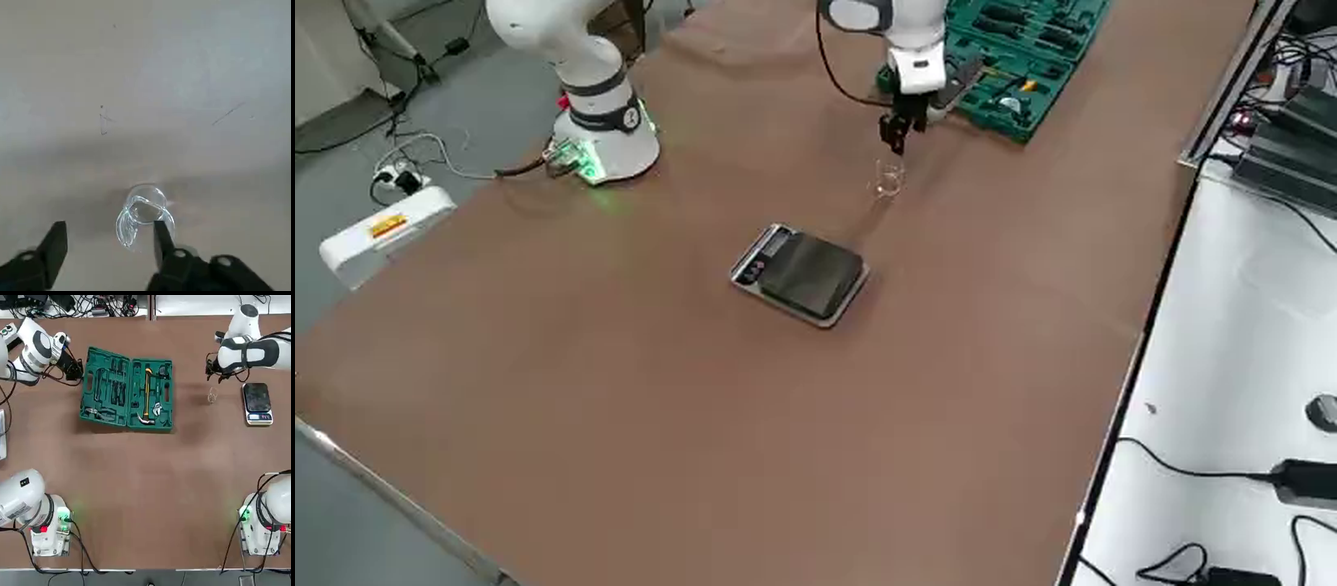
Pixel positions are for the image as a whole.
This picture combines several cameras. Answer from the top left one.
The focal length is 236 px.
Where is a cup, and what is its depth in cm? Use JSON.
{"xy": [142, 216], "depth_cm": 25.6}
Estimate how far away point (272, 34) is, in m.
0.217
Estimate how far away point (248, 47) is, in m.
0.221
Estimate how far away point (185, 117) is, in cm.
23.6
